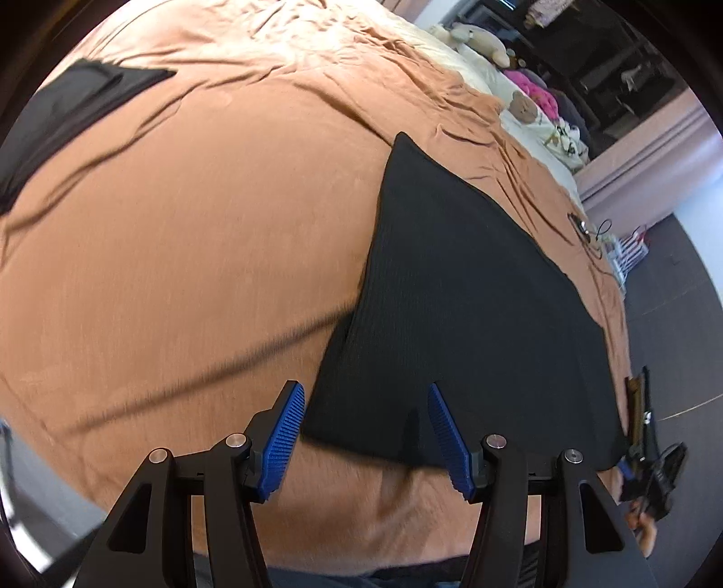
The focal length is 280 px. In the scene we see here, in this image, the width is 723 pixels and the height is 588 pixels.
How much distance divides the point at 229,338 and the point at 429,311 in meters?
0.131

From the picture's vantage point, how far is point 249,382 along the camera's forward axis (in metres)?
0.122

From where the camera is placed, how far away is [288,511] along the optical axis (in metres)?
0.105

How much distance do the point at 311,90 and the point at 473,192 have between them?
0.243 meters

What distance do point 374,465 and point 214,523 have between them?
0.108 m

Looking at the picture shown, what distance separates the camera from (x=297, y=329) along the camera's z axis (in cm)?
14.5

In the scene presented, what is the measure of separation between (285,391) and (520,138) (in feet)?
3.966

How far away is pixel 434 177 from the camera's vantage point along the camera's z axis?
27.5 centimetres

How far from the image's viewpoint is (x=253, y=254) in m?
0.148

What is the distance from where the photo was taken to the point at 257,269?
0.146 metres

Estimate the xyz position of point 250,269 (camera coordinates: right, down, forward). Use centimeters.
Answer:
(-6.2, -2.5, 14.4)

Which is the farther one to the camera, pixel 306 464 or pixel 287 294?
pixel 287 294

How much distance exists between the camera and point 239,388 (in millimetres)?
118

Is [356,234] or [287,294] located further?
[356,234]

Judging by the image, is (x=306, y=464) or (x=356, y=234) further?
(x=356, y=234)

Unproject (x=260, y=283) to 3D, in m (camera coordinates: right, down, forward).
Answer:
(-0.056, -0.017, 0.144)

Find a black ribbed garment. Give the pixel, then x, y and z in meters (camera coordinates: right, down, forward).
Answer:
(457, 308), at (0.073, -0.005, 0.208)

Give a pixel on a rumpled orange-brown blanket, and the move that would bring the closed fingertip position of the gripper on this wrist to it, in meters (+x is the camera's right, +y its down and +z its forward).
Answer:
(190,253), offset (-0.094, -0.068, -0.002)

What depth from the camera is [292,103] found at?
23.0 centimetres
